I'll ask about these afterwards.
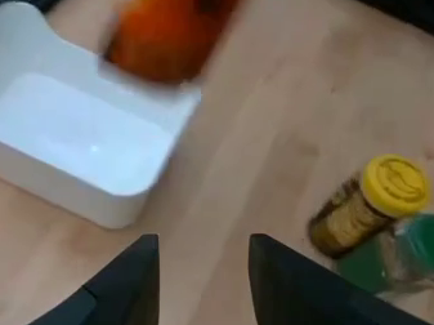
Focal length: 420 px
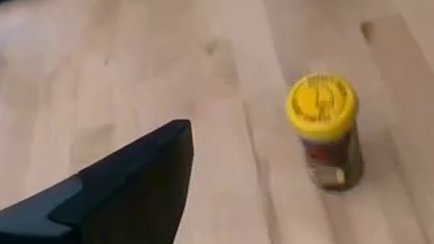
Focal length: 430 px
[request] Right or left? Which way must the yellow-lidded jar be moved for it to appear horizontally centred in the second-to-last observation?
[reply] Left
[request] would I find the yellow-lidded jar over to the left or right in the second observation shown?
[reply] Right
